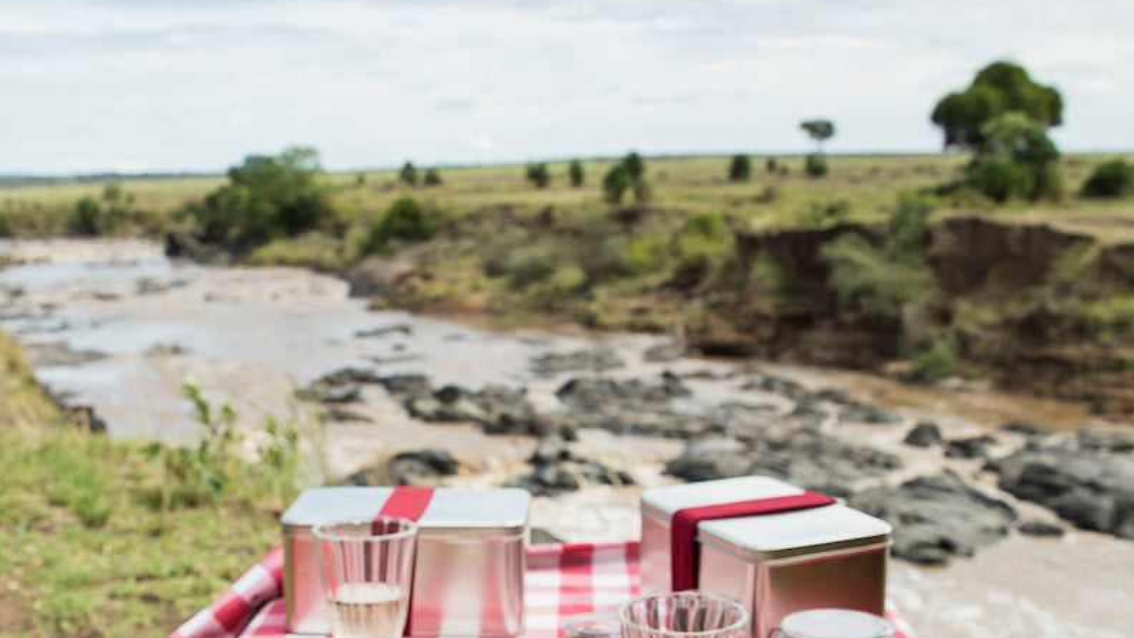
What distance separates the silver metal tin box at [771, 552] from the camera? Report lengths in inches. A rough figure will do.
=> 52 inches
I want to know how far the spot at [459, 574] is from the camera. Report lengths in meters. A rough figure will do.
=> 1.47 meters
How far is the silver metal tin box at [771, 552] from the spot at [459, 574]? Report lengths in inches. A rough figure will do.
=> 12 inches
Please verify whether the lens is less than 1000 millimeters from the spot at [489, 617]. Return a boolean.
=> false
